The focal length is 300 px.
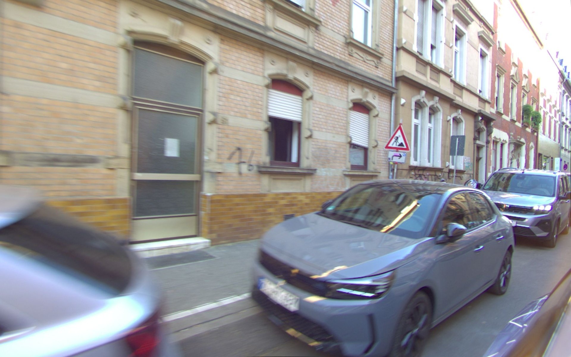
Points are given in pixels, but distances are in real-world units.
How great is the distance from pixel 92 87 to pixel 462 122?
14.4 m

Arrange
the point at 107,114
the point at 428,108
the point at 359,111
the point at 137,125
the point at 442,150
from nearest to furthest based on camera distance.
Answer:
the point at 107,114, the point at 137,125, the point at 359,111, the point at 428,108, the point at 442,150

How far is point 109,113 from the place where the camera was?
4.37 meters

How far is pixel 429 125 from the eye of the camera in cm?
1074

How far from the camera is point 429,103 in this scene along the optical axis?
10.7 m

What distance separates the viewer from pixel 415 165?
9.98 meters

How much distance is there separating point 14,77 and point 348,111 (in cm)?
671

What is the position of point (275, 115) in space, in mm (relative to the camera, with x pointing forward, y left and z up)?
(6605, 139, 1272)

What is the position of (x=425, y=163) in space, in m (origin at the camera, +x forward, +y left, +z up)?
(10.82, -5.27, 0.41)

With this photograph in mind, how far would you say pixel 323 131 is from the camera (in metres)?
7.37

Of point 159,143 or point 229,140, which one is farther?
point 229,140

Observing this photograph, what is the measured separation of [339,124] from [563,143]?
123 ft

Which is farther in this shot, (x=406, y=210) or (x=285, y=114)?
(x=285, y=114)

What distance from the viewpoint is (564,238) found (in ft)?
26.2

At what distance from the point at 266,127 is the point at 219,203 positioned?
2661 millimetres

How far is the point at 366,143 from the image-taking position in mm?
8848

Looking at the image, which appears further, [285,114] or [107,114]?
[285,114]

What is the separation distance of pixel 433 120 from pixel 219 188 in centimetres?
962

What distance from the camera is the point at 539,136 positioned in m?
24.0

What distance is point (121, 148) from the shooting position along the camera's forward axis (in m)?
4.46

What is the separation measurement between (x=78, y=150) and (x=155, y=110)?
1311 mm

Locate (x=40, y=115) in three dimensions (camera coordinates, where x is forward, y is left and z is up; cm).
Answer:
(386, 315, 75)

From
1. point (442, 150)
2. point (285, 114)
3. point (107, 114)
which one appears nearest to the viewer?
point (107, 114)
